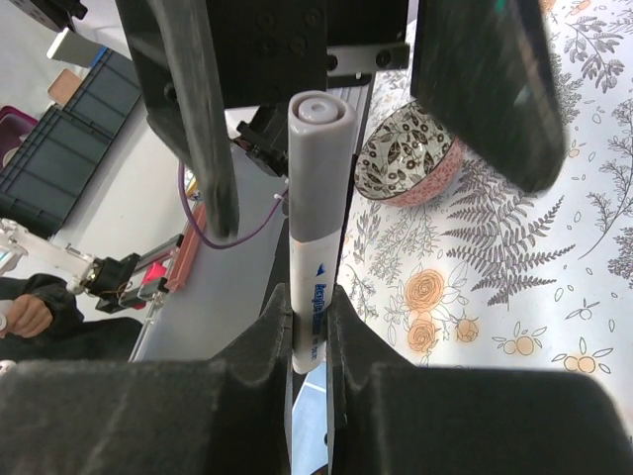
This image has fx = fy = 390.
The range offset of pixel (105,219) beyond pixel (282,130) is 167 cm.
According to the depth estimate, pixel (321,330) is 12 cm from the camera.
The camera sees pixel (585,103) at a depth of 31 cm.
